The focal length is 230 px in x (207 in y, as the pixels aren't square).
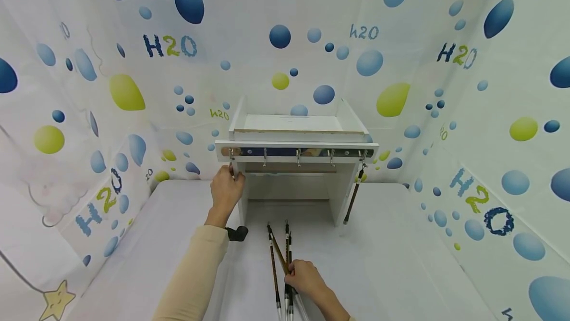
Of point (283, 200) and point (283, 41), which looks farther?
point (283, 200)

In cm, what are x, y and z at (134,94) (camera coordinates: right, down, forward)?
(-45.6, -22.1, 69.4)

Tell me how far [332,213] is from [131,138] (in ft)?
2.373

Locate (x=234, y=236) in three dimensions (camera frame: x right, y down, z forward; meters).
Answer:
(-0.110, 0.186, 0.513)

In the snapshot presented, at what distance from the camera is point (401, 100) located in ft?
2.450

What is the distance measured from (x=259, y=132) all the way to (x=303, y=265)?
367 millimetres

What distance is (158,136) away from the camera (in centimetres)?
81.5

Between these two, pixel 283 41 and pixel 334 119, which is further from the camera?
pixel 334 119

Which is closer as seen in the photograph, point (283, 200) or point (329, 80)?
point (329, 80)

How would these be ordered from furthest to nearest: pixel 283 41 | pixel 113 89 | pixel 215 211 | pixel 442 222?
pixel 442 222, pixel 113 89, pixel 283 41, pixel 215 211

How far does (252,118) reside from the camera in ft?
2.406

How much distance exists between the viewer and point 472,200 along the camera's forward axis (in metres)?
0.620

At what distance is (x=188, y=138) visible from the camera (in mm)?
774

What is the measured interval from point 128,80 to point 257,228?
624mm

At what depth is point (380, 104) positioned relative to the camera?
74.4 centimetres

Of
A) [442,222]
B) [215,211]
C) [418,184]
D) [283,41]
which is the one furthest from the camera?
[418,184]

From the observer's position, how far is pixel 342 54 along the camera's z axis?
0.637m

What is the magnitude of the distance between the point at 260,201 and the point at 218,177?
0.328 m

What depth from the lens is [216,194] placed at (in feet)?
1.733

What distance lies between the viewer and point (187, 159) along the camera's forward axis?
34.21 inches

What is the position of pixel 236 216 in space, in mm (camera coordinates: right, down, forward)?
(-158, 202, 753)

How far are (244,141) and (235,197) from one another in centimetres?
14.4

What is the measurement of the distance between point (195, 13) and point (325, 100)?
1.418ft
